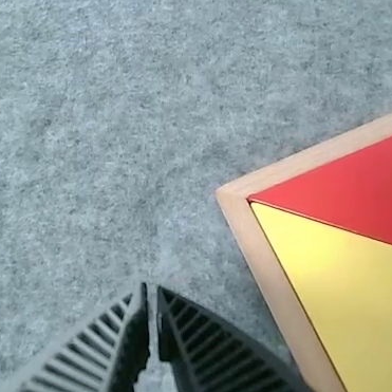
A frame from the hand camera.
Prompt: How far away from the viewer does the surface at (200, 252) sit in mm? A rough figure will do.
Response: Roughly 196 millimeters

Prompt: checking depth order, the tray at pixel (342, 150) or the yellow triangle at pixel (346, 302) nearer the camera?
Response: The yellow triangle

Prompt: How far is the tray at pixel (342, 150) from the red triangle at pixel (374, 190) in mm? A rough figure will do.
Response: Roughly 23 millimeters

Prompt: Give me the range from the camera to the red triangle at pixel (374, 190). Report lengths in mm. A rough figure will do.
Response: Roughly 194 millimeters

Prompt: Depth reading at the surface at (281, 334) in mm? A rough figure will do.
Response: Roughly 177 millimeters

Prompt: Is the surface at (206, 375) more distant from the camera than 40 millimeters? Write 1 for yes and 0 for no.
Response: 1

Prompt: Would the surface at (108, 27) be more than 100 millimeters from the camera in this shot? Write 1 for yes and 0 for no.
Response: 1

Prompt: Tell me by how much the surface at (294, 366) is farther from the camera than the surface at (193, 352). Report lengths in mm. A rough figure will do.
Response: Roughly 74 millimeters

